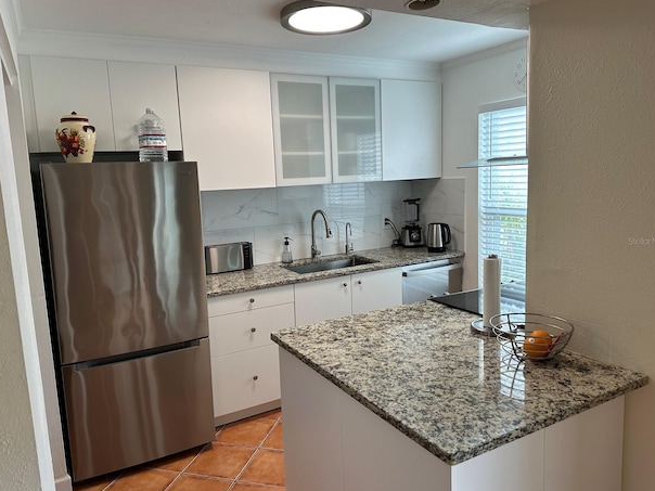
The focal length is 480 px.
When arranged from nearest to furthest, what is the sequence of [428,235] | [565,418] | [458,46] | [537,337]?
[565,418], [537,337], [458,46], [428,235]

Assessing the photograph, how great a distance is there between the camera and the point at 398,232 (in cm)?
409

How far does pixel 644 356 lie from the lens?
4.53 ft

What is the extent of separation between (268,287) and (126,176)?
1.05 metres

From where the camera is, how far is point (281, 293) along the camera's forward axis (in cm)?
298

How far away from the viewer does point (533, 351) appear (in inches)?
58.7

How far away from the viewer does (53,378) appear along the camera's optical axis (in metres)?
2.28

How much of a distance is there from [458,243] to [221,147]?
6.37ft

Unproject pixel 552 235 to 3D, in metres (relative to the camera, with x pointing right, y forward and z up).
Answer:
(0.73, 1.58, 0.03)

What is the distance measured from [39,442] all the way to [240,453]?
1.92 m

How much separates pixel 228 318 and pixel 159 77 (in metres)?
1.43

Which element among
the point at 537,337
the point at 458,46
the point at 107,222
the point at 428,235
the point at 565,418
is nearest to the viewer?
the point at 565,418

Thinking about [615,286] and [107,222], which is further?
[107,222]

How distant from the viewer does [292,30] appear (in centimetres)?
245

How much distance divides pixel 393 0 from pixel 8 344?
134cm

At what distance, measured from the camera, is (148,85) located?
2657 mm

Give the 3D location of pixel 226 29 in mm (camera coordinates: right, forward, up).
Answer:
(-538, 2533, 1146)

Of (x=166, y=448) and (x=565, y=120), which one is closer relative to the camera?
(x=565, y=120)

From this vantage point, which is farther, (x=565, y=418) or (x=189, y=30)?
(x=189, y=30)

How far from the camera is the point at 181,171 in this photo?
245cm

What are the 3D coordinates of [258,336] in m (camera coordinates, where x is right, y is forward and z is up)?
(-0.42, 2.94, -0.56)

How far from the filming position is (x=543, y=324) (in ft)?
5.34

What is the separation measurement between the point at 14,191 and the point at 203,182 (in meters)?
1.82
